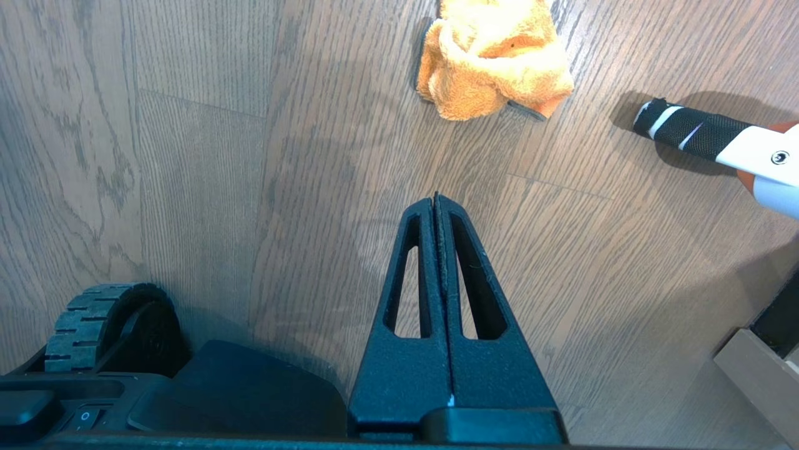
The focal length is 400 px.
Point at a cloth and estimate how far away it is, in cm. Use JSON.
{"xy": [493, 55], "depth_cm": 32.0}
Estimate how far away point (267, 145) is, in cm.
41.2
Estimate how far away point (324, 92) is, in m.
0.39
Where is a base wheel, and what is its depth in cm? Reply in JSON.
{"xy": [93, 325], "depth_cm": 38.4}
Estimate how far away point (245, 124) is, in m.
0.40
